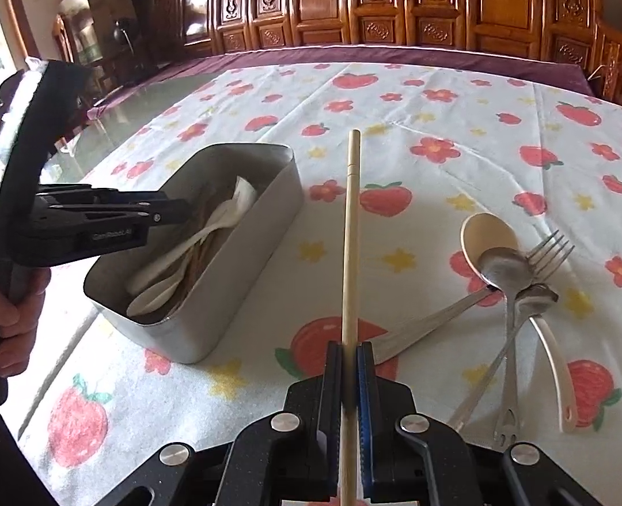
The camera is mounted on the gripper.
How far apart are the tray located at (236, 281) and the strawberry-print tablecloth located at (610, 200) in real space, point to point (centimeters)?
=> 37.4 cm.
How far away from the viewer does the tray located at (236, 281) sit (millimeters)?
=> 260 mm.
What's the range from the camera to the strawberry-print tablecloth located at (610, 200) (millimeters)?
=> 270 mm.
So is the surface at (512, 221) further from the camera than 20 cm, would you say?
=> Yes.
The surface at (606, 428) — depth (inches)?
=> 5.6 in.
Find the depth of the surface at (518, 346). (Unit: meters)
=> 0.201 m.
